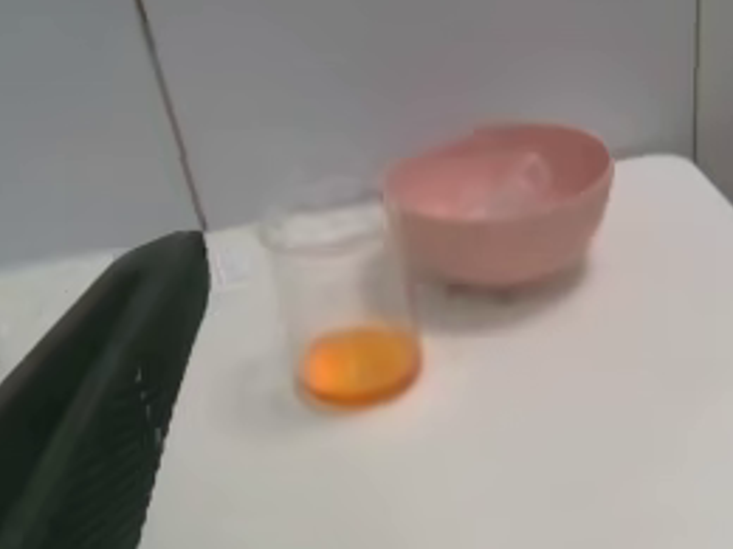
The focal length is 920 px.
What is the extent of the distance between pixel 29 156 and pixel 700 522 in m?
0.528

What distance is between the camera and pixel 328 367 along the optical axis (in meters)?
0.501

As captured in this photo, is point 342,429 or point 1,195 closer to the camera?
point 342,429

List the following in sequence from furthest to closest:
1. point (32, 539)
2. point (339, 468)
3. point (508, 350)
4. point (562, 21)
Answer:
point (562, 21)
point (508, 350)
point (339, 468)
point (32, 539)

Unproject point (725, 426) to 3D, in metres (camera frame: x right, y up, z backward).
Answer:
(0.182, -0.077, -0.444)

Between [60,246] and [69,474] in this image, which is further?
[60,246]

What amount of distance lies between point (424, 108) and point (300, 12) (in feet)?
0.375

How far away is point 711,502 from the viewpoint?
40.5 centimetres

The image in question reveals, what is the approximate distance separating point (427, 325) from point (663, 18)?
31.3 cm

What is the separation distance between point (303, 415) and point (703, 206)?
0.323m

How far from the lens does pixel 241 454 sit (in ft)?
1.635

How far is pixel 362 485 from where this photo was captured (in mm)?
459

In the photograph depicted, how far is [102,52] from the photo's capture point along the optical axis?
2.167 ft

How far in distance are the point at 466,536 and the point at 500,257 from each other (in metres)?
0.178

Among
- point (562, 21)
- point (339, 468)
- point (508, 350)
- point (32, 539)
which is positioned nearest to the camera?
point (32, 539)

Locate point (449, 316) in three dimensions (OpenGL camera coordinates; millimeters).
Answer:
(53, -27, -573)

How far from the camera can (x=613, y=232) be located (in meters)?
0.626

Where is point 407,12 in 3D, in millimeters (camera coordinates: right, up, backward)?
(31, 186, -662)

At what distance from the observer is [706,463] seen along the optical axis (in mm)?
426

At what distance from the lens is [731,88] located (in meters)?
0.709

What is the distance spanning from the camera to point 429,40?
673mm

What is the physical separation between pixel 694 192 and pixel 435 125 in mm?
201

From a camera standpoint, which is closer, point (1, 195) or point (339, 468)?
point (339, 468)
